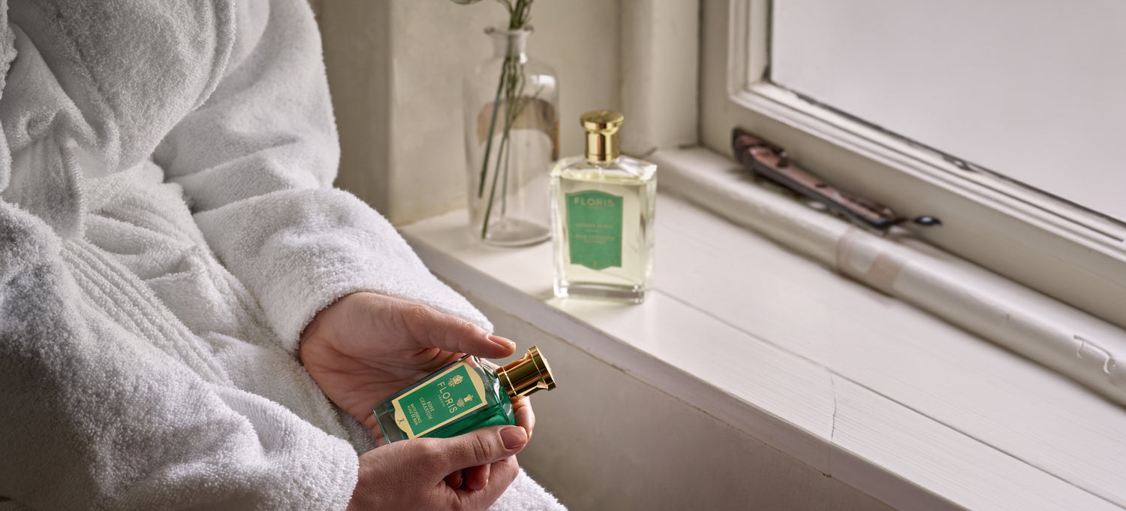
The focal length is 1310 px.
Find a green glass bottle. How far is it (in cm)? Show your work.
Pixel: (462, 398)
Endpoints: (380, 423), (549, 369)
Size in pixels = √((549 - 380)² + (423 - 369)²) = 177 px
Physical size ≈ 10.3 cm
Depth = focal length × physical size / size in pixels = 1310 × 10.3 / 177 = 76.2 cm
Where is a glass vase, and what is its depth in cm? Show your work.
Pixel: (510, 142)
Endpoints: (510, 31), (510, 246)
Size in pixels = 246 - 31 = 215 px
Physical size ≈ 16.5 cm
Depth = focal length × physical size / size in pixels = 1310 × 16.5 / 215 = 100.5 cm
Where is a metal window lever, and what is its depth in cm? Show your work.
Pixel: (812, 186)
Endpoints: (731, 143), (938, 225)
Size in pixels = √((938 - 731)² + (225 - 143)²) = 223 px
Physical size ≈ 17.7 cm
Depth = focal length × physical size / size in pixels = 1310 × 17.7 / 223 = 104.0 cm
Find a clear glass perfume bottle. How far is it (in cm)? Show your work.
Pixel: (603, 216)
Endpoints: (603, 110), (605, 298)
Size in pixels = √((605 - 603)² + (298 - 110)²) = 188 px
Physical size ≈ 13.3 cm
Depth = focal length × physical size / size in pixels = 1310 × 13.3 / 188 = 92.7 cm
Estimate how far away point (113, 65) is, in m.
0.70
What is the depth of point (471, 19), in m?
1.02
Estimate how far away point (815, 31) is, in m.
1.04
